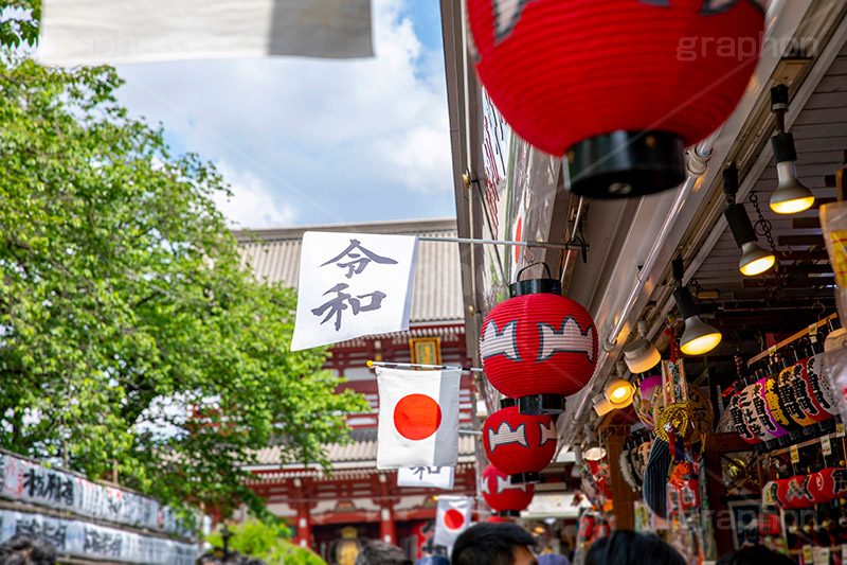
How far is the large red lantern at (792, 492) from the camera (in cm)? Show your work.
Endpoints: (775, 482), (814, 504)
Physical size ≈ 28.9 cm
Apparent size = √((814 − 775)² + (504 − 482)²) = 45 px
Focal length ≈ 810 px
Distance from the camera = focal length × physical size / apparent size = 810 × 28.9 / 45 = 520.2 cm
